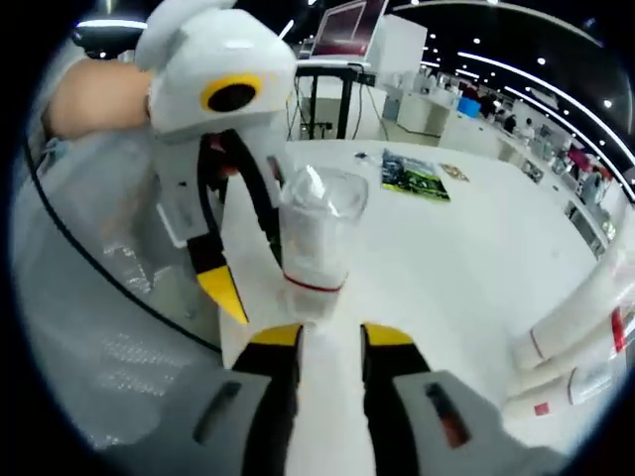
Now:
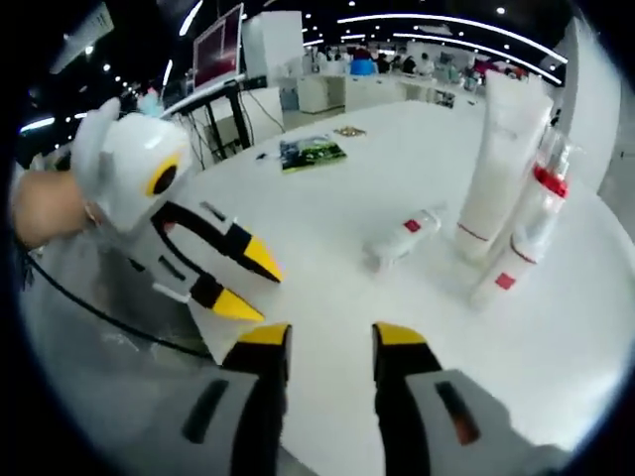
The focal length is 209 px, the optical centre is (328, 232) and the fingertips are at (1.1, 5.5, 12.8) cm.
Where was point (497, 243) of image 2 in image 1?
[551, 367]
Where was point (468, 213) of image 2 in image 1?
[544, 325]
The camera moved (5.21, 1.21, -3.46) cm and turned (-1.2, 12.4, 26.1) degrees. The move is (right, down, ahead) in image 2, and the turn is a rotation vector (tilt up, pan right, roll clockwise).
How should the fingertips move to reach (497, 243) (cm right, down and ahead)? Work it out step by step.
Same point in image 1: (551, 367)
Lens distortion: too large to triangulate
Depth ~ 15.7 cm
Right of the camera ~ 16.9 cm
Down from the camera ~ 1.1 cm
Offset = (right, down, depth) - fingertips = (16.9, 1.1, 15.7) - (1.1, 5.5, 12.8) = (15.8, -4.4, 2.9) cm
Would closing now pinch that exact spot? no
